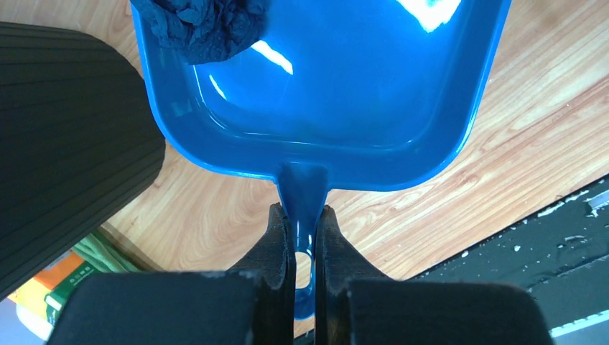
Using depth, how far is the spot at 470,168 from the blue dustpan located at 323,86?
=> roughly 19.4 centimetres
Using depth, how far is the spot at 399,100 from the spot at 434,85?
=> roughly 1.4 centimetres
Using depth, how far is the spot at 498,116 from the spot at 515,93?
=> roughly 2.0 centimetres
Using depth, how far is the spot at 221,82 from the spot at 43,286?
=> roughly 41.8 centimetres
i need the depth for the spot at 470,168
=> roughly 26.3 centimetres
